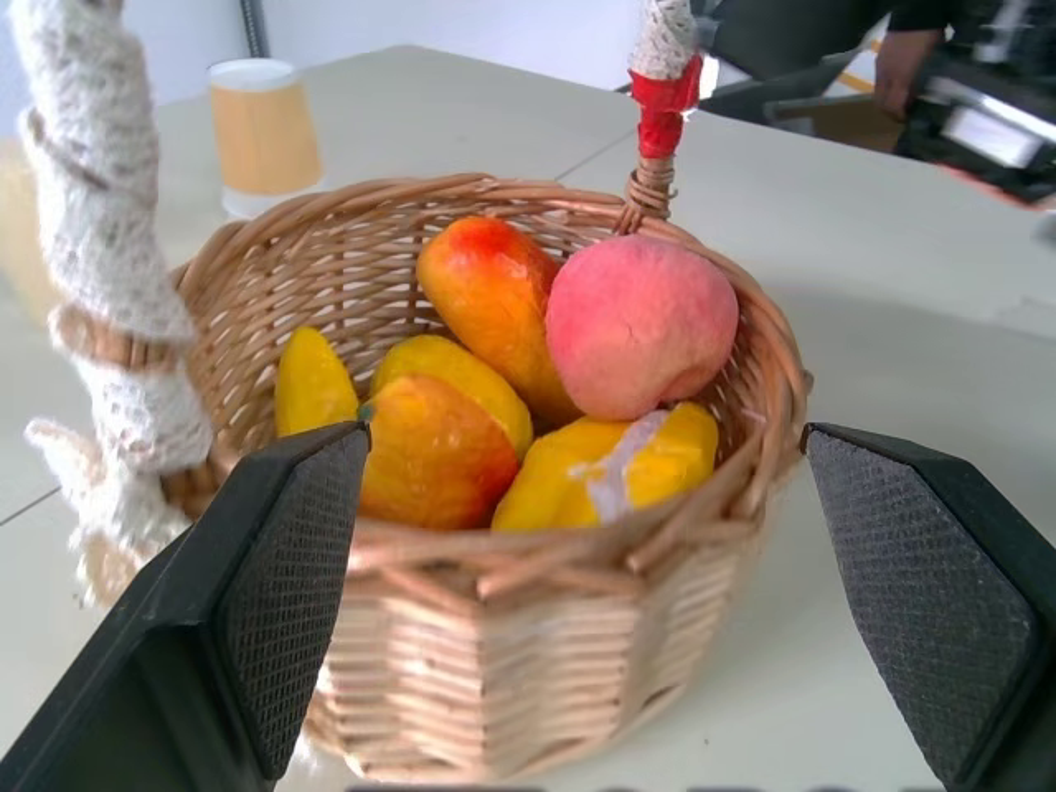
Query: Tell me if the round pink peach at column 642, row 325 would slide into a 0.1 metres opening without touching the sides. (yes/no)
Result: yes
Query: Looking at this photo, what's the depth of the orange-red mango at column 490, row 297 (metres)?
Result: 0.247 metres
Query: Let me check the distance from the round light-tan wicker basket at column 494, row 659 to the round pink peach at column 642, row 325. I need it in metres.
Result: 0.110 metres
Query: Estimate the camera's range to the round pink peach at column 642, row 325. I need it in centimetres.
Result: 20.3 centimetres
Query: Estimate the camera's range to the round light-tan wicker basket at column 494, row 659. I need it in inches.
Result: 5.4 inches
